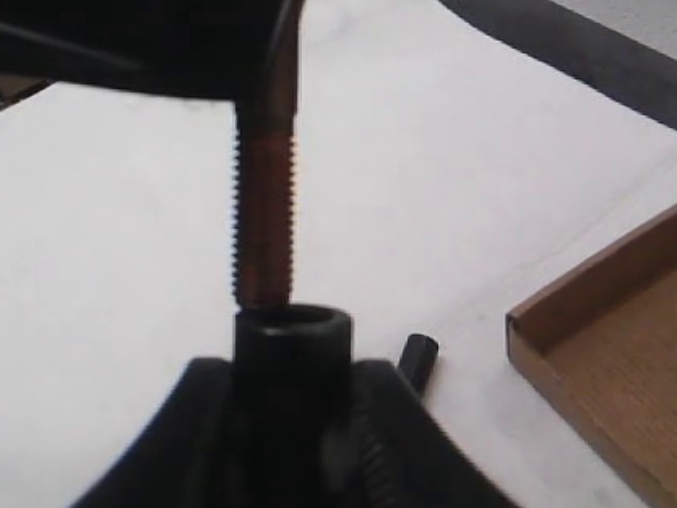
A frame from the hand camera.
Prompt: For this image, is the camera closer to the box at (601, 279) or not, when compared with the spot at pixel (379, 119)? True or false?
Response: true

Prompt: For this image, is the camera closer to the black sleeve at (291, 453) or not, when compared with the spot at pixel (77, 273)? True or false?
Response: true

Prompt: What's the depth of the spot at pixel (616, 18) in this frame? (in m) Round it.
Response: I'd say 1.76 meters.

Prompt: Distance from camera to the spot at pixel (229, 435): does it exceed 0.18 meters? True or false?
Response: false

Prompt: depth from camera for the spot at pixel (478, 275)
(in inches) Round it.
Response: Maybe 19 inches.

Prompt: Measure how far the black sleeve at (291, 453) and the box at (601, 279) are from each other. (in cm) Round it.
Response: Roughly 35 centimeters.

